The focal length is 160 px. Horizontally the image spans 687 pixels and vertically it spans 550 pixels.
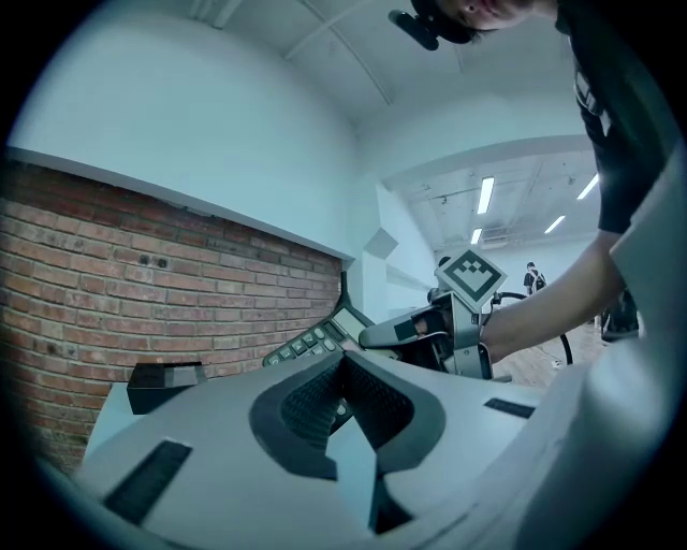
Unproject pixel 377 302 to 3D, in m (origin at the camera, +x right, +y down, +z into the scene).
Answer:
(0.259, 0.231, 1.234)

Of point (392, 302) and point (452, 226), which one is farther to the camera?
point (452, 226)

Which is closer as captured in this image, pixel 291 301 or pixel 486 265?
pixel 486 265

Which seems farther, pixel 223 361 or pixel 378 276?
pixel 378 276

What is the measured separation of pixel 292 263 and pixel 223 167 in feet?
1.874

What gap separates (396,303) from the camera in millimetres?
2237

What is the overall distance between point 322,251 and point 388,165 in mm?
954

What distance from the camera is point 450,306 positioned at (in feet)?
0.518

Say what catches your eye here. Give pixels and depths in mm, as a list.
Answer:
- calculator (309, 342): 202 mm

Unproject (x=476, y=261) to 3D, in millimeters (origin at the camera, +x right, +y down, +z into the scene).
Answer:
(154, -13, 158)

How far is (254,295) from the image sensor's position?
0.686m

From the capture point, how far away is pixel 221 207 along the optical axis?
19.17 inches

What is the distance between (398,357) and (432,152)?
4.867 feet

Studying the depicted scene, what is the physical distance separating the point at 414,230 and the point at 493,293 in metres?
3.359

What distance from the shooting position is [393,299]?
7.021 feet

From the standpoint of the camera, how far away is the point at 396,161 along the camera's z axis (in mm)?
1187

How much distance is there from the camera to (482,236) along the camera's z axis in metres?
4.172

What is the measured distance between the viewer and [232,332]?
578 millimetres
